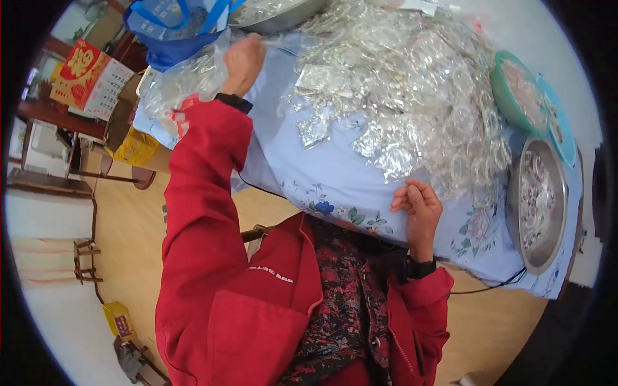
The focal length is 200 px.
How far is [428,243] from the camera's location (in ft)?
0.937

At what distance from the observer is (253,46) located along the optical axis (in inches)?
10.78

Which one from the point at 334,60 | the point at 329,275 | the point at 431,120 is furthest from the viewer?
the point at 334,60

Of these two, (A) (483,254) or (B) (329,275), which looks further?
(A) (483,254)

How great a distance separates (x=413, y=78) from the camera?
0.939 ft

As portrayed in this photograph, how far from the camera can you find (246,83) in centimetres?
29.8

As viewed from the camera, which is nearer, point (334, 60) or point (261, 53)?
point (261, 53)

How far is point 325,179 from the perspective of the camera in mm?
373

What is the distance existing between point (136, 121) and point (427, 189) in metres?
0.962

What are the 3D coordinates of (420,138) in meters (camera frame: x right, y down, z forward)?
(0.210, -0.099, 0.316)

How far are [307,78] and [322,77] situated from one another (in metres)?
0.034

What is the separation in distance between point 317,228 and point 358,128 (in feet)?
0.894

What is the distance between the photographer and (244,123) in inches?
11.91

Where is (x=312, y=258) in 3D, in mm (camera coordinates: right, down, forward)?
(6, 99, 284)

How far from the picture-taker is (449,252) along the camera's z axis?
0.325m

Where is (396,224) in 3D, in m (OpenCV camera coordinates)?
(0.169, 0.062, 0.350)

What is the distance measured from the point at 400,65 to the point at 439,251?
39.5cm

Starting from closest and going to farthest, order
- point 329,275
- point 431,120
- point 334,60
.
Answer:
point 329,275
point 431,120
point 334,60

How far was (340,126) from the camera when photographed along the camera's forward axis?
376 mm

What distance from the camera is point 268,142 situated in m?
0.401

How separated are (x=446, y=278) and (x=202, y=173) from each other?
46.8cm

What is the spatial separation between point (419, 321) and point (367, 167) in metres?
0.309
